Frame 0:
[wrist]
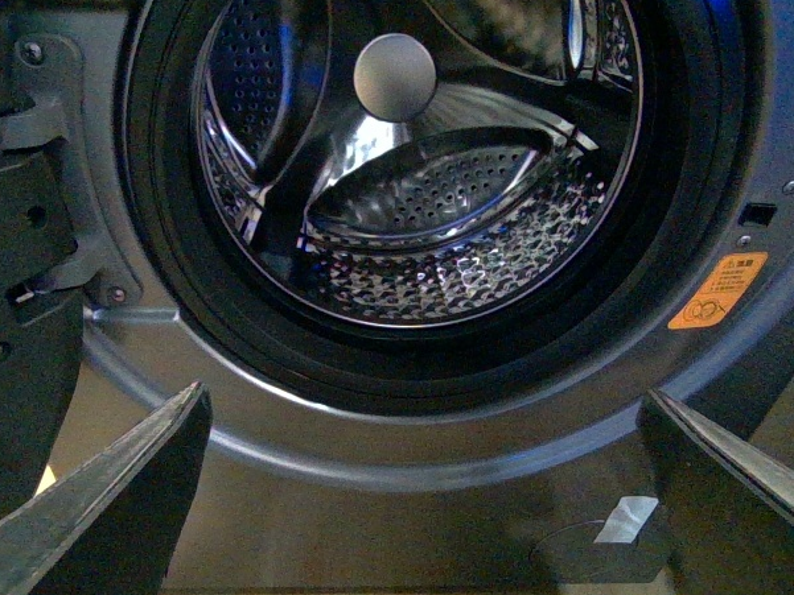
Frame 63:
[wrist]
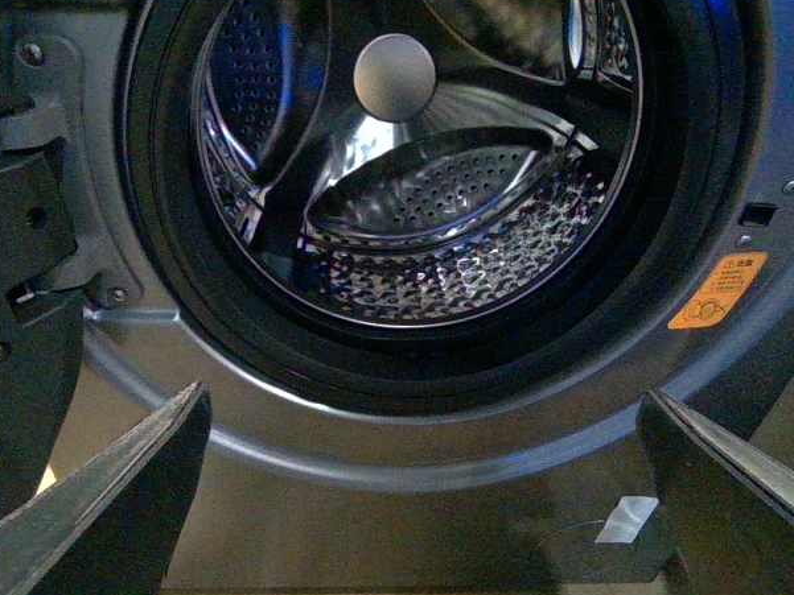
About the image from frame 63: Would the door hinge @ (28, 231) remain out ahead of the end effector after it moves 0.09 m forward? yep
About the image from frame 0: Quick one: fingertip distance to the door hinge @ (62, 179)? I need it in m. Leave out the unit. 0.292
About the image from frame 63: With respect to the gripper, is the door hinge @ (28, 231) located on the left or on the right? left
